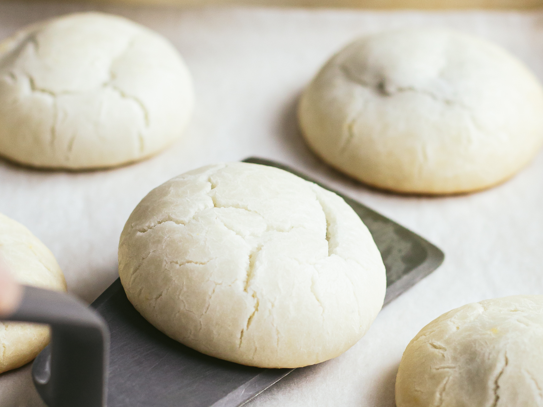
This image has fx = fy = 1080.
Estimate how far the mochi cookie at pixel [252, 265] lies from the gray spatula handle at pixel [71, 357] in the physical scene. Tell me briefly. Around 80 millimeters.
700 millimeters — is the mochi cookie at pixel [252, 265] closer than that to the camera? Yes.
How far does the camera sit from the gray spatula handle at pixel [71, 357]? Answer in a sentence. It's roughly 308 millimeters from the lens.
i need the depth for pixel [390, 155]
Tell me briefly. 458 millimeters, roughly.
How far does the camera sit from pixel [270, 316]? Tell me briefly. About 358 millimeters.
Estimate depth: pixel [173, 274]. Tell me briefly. Looks like 365 millimeters.
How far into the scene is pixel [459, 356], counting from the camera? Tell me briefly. Somewhere near 359 millimeters.
